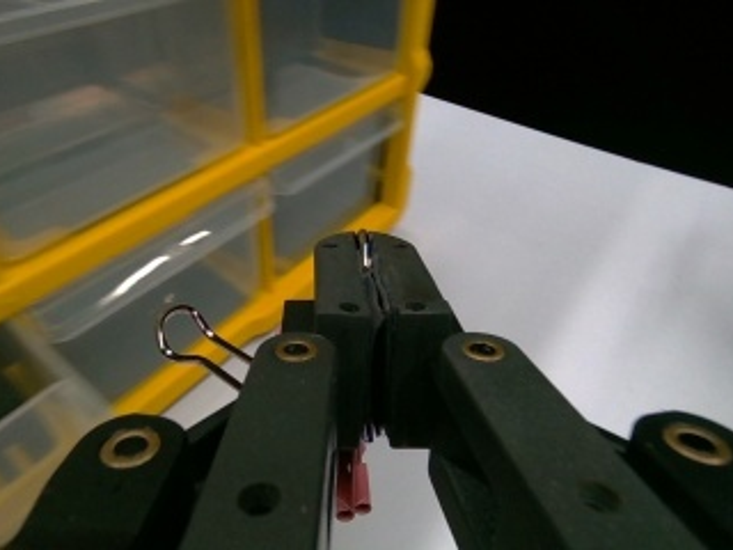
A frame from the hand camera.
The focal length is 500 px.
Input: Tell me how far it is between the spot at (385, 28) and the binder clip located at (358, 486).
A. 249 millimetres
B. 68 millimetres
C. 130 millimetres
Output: A.
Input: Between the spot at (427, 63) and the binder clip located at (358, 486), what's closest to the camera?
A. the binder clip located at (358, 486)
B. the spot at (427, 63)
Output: A.
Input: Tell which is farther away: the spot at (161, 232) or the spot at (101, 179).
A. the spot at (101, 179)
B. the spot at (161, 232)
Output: B.
